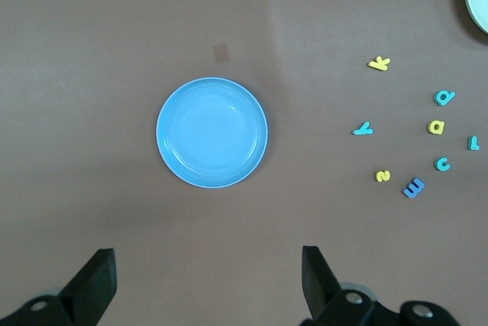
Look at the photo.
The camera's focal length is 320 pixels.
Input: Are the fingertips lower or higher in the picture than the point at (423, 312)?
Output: Higher.
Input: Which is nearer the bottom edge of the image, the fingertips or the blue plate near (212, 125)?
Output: The fingertips.
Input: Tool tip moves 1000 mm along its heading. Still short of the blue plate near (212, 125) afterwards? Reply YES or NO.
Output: NO.
